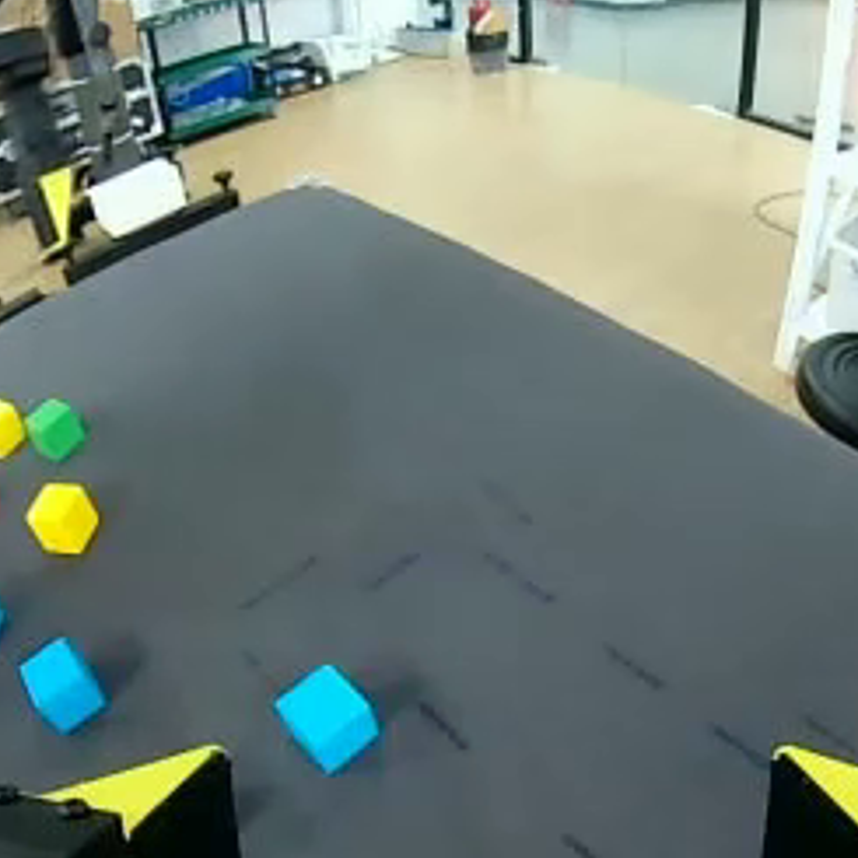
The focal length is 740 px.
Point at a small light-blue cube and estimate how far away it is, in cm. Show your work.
Pixel: (330, 719)
Edge pixels: (300, 683), (356, 751)
Size in the image = sqrt((356 - 300)^2 + (751 - 683)^2) = 88 px
Real size ≈ 3.7 cm
Distance from the camera = focal length * real size / size in the image = 740 * 3.7 / 88 = 31.1 cm
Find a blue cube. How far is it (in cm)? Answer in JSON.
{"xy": [64, 691], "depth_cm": 29.8}
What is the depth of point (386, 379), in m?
0.499
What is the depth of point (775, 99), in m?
3.021
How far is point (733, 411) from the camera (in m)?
0.468
